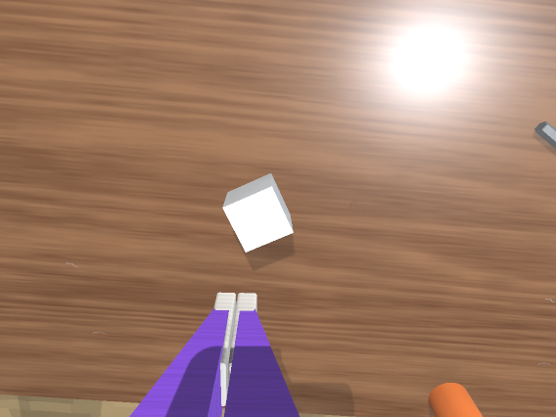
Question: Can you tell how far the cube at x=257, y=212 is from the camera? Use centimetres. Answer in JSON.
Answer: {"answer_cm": 23.1}

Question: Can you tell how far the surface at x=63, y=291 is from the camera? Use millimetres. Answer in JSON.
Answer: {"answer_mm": 281}

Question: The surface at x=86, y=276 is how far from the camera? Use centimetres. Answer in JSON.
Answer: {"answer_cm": 27.7}

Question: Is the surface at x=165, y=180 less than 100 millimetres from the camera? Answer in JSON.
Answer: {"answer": false}

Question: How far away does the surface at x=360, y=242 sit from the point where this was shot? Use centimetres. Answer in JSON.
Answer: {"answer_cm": 27.4}

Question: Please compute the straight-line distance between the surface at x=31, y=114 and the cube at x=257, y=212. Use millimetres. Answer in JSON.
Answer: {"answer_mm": 155}

